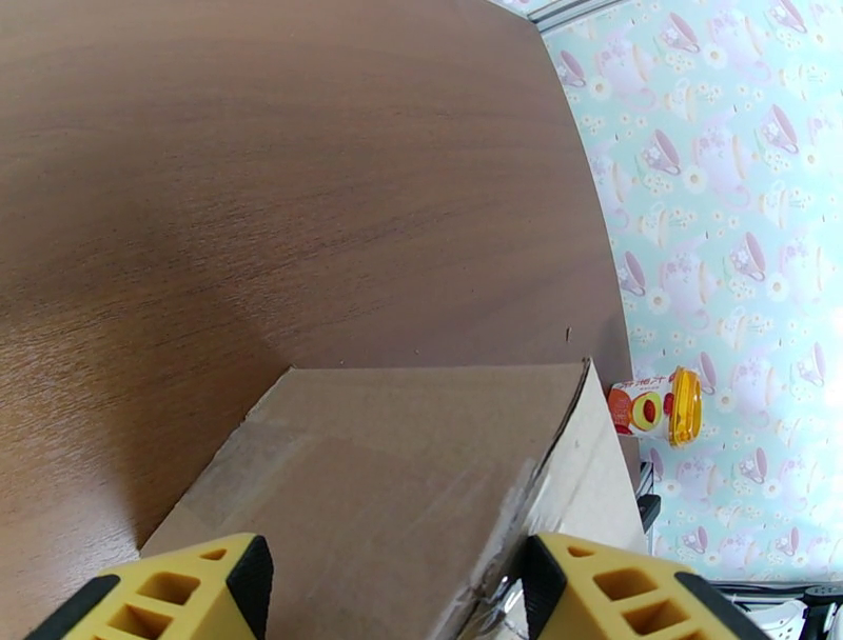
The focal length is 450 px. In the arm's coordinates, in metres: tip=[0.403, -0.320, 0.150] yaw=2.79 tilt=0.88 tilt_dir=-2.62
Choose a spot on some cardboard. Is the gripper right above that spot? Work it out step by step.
Cardboard: at (393, 487)
Spot straight below the gripper: (317, 510)
Error right in the picture ≈ 0.014 m
Error up in the picture ≈ 0.009 m
Picture right, in the arm's axes = (cos(yaw), sin(yaw)) = (cos(2.79), sin(2.79)) = (-0.939, 0.344)
Picture up, in the arm's axes = (-sin(yaw), cos(yaw)) = (-0.344, -0.939)
Move = error right * picture right + error up * picture up = 0.014 * (-0.939, 0.344) + 0.009 * (-0.344, -0.939) = (-0.016, -0.004) m
Goal = tip + move = (0.403, -0.320) + (-0.016, -0.004) = (0.387, -0.324) m
Length of the move = sqrt((-0.016)^2 + (-0.004)^2) = 0.016 m
Lined up (within 0.02 m)? 0.016 < 0.02, so yes
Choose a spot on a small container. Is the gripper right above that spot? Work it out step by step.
Small container: at (660, 407)
Spot straight below the gripper: (317, 510)
Error right in the picture ≈ 0.433 m
Error up in the picture ≈ 0.016 m
Picture right, in the arm's axes = (cos(yaw), sin(yaw)) = (cos(2.79), sin(2.79)) = (-0.939, 0.344)
Picture up, in the arm's axes = (-sin(yaw), cos(yaw)) = (-0.344, -0.939)
Move = error right * picture right + error up * picture up = 0.433 * (-0.939, 0.344) + 0.016 * (-0.344, -0.939) = (-0.412, 0.134) m
Goal = tip + move = (0.403, -0.320) + (-0.412, 0.134) = (-0.009, -0.186) m
Length of the move = sqrt((-0.412)^2 + 0.134^2) = 0.433 m
Lined up (within 0.02 m)? 0.433 >= 0.02, so no
